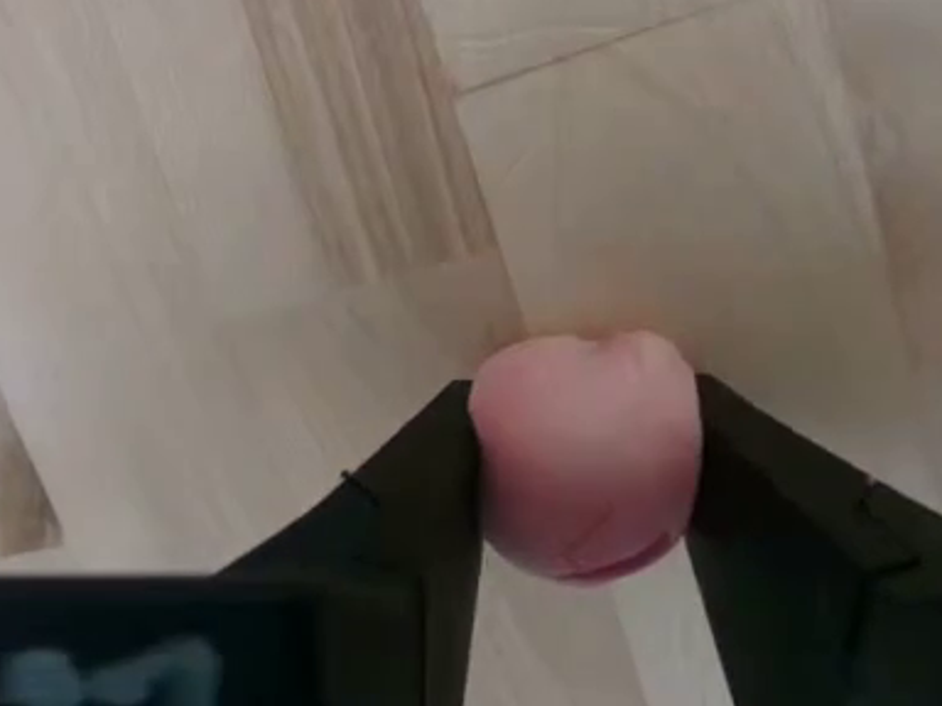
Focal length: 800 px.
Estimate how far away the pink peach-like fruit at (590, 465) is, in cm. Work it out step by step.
Real size ~ 2.9 cm
Endpoints: (577, 336), (602, 582)
Size in the image = sqrt((602 - 577)**2 + (582 - 336)**2) = 247 px
Distance from the camera = focal length * real size / size in the image = 800 * 2.9 / 247 = 9.4 cm
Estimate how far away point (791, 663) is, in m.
0.07
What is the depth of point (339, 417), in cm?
12.0
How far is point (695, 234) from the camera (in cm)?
10.1
